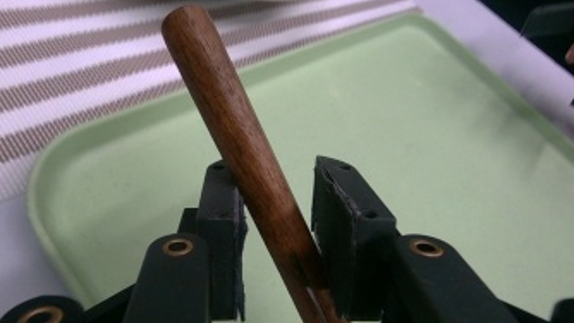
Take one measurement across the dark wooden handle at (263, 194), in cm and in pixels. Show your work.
Physical size: about 1.1 cm
Endpoints: (246, 203), (287, 183)
Size in the image = sqrt((287 - 246)^2 + (203 - 183)^2) = 46 px
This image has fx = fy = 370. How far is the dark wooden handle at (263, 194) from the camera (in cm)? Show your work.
Depth = focal length * physical size / size in the image = 370 * 1.1 / 46 = 8.8 cm
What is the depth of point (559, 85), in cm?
43.1
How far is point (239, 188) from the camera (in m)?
0.088
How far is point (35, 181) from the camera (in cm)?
13.0
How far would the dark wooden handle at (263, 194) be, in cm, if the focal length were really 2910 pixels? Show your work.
Depth = focal length * physical size / size in the image = 2910 * 1.1 / 46 = 69.6 cm
